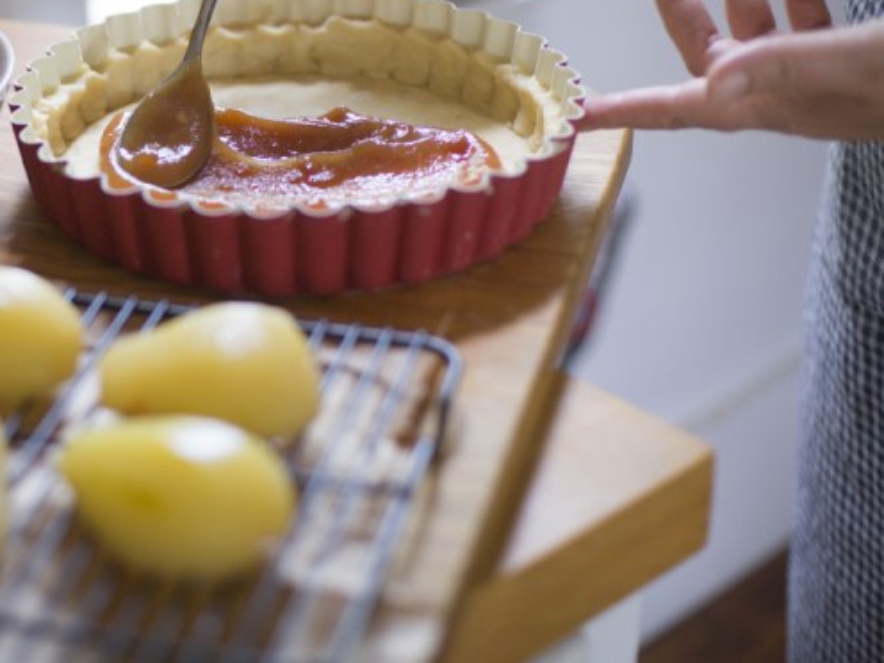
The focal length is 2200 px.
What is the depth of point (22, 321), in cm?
76.6
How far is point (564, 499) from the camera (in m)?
0.766
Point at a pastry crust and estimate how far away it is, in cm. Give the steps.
Position in the image: (319, 72)
Endpoints: (25, 104), (565, 88)
Size in the image = √((565 − 25)² + (104 − 88)²) = 540 px
Physical size ≈ 24.1 cm
Depth = focal length × physical size / size in the image = 2200 × 24.1 / 540 = 98.2 cm
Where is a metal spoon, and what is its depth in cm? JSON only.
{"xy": [175, 109], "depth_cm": 93.1}
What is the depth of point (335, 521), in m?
0.716
